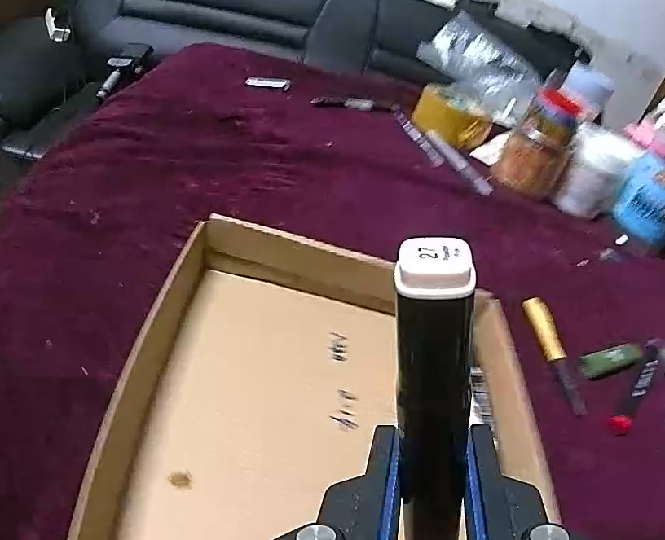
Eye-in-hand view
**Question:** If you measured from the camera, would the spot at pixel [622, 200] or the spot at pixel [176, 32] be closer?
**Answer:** spot at pixel [622, 200]

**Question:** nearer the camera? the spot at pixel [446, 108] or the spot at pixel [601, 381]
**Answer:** spot at pixel [601, 381]

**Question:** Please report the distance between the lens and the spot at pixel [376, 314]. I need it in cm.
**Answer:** 33.2

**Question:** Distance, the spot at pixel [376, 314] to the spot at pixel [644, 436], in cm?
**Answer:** 22.8

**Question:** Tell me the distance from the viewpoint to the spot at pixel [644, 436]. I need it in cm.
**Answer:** 31.2

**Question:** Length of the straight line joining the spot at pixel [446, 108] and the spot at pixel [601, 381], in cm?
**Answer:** 41.1

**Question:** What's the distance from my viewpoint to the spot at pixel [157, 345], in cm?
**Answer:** 24.3

